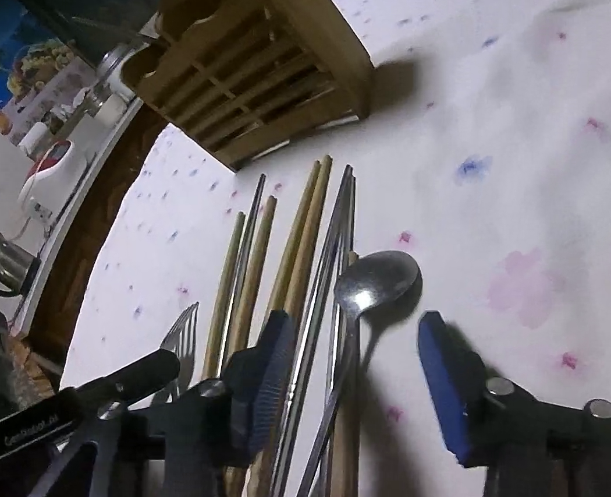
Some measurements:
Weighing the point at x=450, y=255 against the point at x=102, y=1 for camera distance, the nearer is the point at x=450, y=255.
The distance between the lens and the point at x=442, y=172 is 154 mm.
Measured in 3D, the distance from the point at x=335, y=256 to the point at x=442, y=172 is 65 mm.
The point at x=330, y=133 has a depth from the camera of 236 mm.
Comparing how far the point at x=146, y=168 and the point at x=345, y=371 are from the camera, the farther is the point at x=146, y=168.
